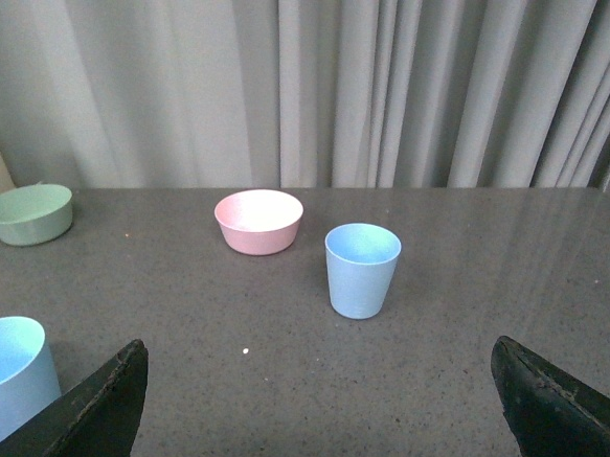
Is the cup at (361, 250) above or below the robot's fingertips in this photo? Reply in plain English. In the photo, the cup at (361, 250) is above the robot's fingertips.
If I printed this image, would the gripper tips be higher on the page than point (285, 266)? No.
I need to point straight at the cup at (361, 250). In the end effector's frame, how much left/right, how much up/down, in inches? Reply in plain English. It's 3.1 inches to the right and 6.4 inches down.
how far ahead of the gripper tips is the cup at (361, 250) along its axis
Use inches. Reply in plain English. Estimated 13.3 inches.
